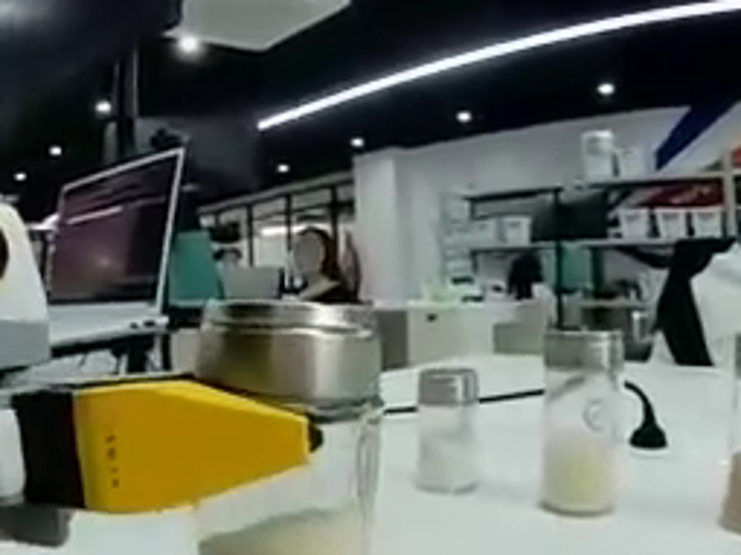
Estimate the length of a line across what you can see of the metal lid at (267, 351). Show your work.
True size ≈ 4.1 cm
Opposite edges: (197, 346), (380, 360)
Size in pixels = √((380 − 197)² + (360 − 346)²) = 184 px
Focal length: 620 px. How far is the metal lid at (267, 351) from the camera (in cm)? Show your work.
Distance from the camera = focal length × true size / size in pixels = 620 × 4.1 / 184 = 13.8 cm
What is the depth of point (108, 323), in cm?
77.2
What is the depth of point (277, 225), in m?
5.939
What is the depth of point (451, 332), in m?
3.587
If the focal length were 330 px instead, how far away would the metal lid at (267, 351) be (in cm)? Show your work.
Distance from the camera = focal length × true size / size in pixels = 330 × 4.1 / 184 = 7.4 cm
